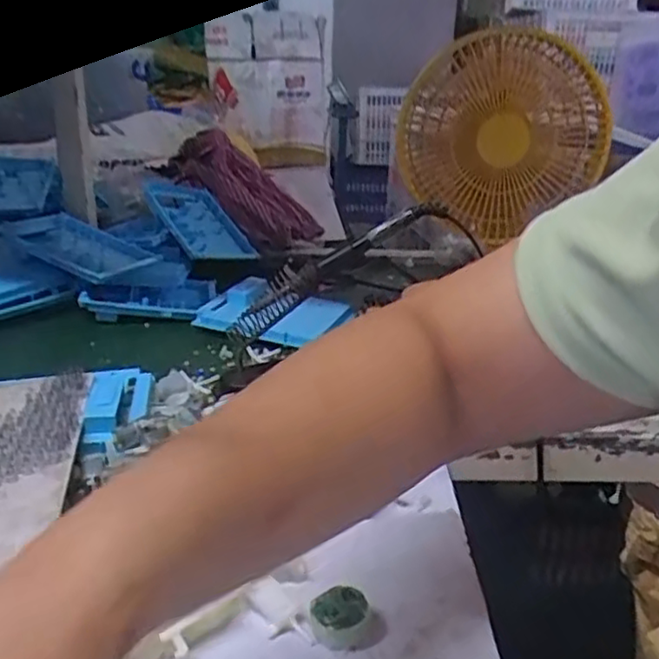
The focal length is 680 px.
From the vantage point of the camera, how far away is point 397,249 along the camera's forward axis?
1.03 m

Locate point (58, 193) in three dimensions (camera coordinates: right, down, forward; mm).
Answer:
(-387, -195, 980)

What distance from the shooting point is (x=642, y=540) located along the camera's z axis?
0.59 meters

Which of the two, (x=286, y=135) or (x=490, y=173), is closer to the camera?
(x=490, y=173)

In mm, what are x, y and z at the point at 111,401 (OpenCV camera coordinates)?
(-169, 56, 531)

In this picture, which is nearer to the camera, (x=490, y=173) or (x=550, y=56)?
(x=550, y=56)

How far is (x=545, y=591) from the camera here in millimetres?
1004

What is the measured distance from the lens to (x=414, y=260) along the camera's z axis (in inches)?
42.09

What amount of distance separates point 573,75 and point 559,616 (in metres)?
0.78

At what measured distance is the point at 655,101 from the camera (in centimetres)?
179.1

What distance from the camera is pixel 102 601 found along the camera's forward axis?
0.582 ft

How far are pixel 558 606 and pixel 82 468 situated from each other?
0.82 meters

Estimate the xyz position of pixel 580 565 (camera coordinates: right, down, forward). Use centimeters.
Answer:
(37.8, 35.6, 102.6)

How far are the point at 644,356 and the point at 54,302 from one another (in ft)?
2.33

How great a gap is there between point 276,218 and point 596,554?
70.8 centimetres

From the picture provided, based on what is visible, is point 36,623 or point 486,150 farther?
point 486,150

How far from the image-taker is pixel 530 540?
3.092 feet

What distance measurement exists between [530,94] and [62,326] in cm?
60.5

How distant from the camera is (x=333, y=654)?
0.37m

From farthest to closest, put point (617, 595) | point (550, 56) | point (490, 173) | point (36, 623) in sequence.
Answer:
1. point (617, 595)
2. point (490, 173)
3. point (550, 56)
4. point (36, 623)

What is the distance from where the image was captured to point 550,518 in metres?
0.95

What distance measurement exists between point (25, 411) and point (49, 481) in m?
0.10

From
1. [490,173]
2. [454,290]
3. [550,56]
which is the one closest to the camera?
[454,290]
